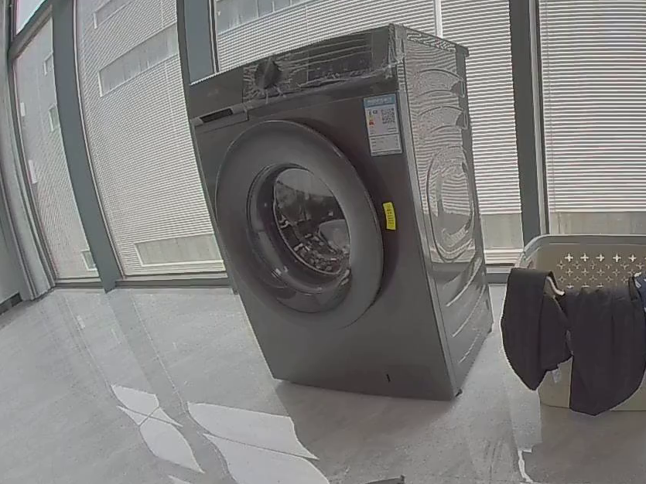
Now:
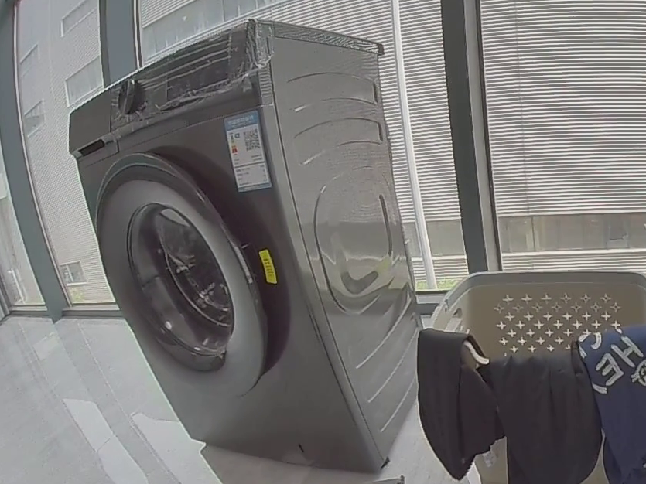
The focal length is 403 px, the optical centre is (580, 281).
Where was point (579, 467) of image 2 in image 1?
[630, 379]
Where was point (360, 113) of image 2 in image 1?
[452, 103]
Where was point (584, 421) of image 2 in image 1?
[636, 339]
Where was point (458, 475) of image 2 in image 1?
[532, 386]
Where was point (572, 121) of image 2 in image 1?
[616, 118]
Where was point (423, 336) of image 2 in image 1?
[512, 274]
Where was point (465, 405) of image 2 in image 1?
[544, 326]
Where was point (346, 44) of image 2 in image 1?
[446, 47]
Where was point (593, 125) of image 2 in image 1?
[634, 121]
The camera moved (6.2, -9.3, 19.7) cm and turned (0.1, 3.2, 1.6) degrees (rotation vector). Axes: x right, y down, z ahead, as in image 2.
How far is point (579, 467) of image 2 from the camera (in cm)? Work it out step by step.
Match in image 1: (630, 379)
Lens distortion: too large to triangulate
Depth by eye ≈ 60.1 cm
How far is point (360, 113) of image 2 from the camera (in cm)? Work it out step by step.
Match in image 1: (452, 103)
Lens distortion: too large to triangulate
Depth by eye ≈ 68.7 cm
